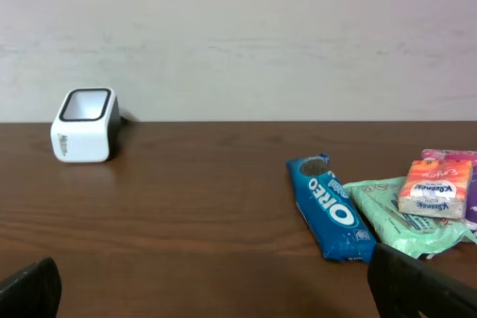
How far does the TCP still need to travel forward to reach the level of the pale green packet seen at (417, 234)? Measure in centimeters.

17 centimetres

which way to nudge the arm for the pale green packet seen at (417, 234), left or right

right

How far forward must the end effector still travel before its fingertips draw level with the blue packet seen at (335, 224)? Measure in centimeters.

19 centimetres

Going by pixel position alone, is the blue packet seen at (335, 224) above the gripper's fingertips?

yes

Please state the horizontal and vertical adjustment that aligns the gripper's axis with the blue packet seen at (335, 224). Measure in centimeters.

13 centimetres right; 11 centimetres down

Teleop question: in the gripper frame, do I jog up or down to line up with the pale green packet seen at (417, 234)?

down

